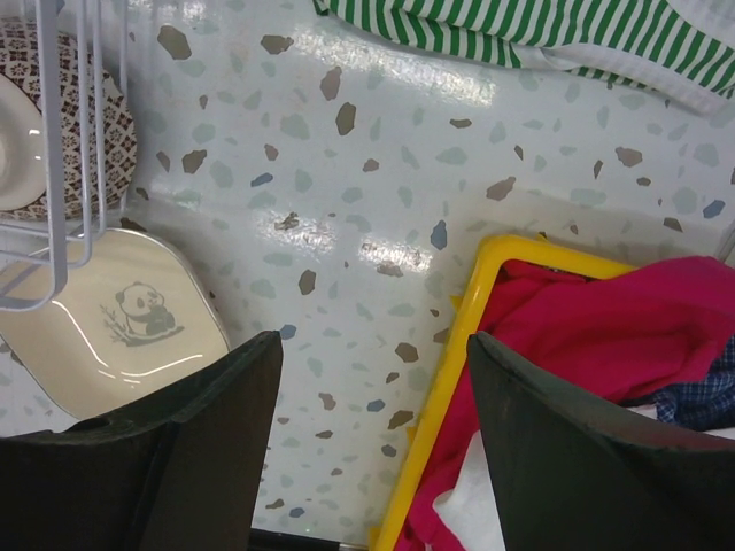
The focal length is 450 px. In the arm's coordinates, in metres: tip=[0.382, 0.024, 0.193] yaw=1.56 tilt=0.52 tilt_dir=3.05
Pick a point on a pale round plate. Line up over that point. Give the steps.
Pale round plate: pixel (21, 123)
Where the gripper would land: (363, 217)
Error right in the picture ≈ -0.164 m
Error up in the picture ≈ 0.066 m
Picture right, in the arm's axes = (cos(yaw), sin(yaw)) = (cos(1.56), sin(1.56)) = (0.011, 1.000)
Picture up, in the arm's axes = (-sin(yaw), cos(yaw)) = (-1.000, 0.011)
Move = error right × picture right + error up × picture up = -0.164 × (0.011, 1.000) + 0.066 × (-1.000, 0.011) = (-0.068, -0.163) m
New position = tip + move = (0.382, 0.024) + (-0.068, -0.163) = (0.314, -0.139) m
Length of the move = √((-0.068)² + (-0.163)²) = 0.177 m
Lined up before moving (within 0.02 m)? 0.177 ≥ 0.02, so no
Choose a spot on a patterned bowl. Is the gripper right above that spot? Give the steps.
Patterned bowl: pixel (26, 40)
Where the gripper would land: (363, 217)
Error right in the picture ≈ -0.163 m
Error up in the picture ≈ 0.103 m
Picture right, in the arm's axes = (cos(yaw), sin(yaw)) = (cos(1.56), sin(1.56)) = (0.011, 1.000)
Picture up, in the arm's axes = (-sin(yaw), cos(yaw)) = (-1.000, 0.011)
Move = error right × picture right + error up × picture up = -0.163 × (0.011, 1.000) + 0.103 × (-1.000, 0.011) = (-0.105, -0.162) m
New position = tip + move = (0.382, 0.024) + (-0.105, -0.162) = (0.277, -0.138) m
Length of the move = √((-0.105)² + (-0.162)²) = 0.193 m
Lined up (within 0.02 m)? 0.193 ≥ 0.02, so no
